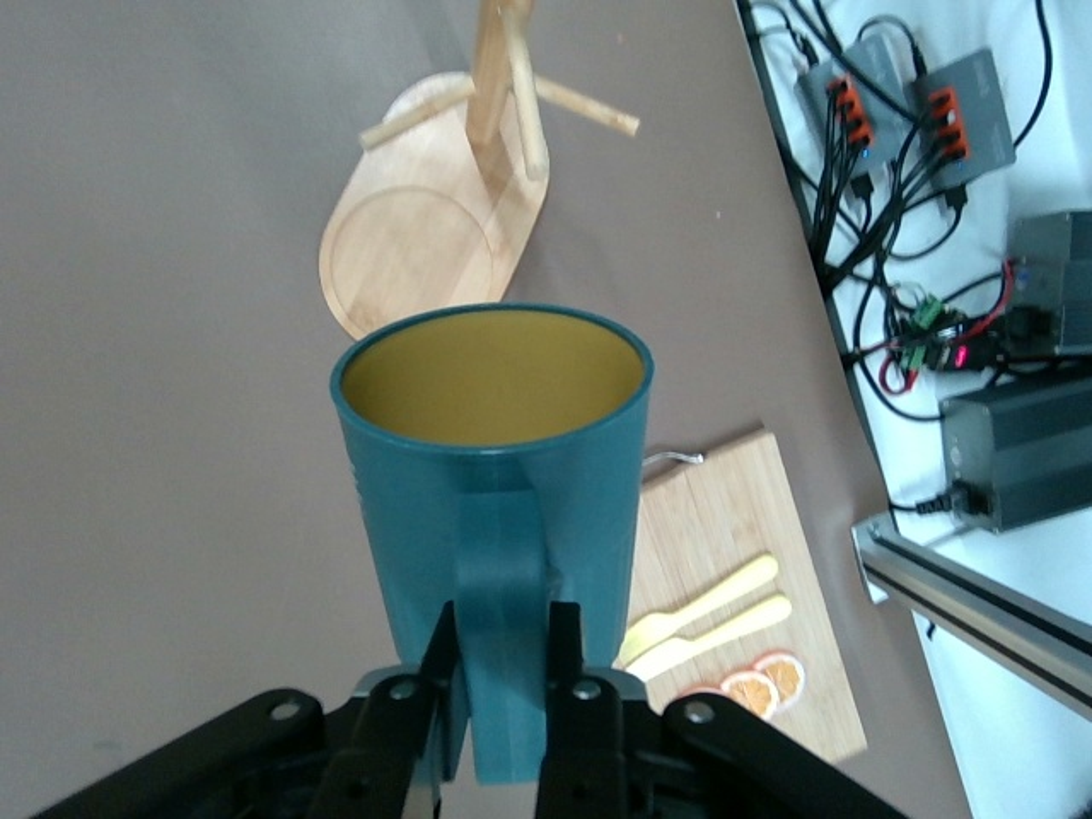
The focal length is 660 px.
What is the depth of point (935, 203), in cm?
57.3
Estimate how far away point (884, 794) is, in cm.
64.6
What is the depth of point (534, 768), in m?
0.146
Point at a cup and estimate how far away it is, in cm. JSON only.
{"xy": [490, 417], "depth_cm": 21.2}
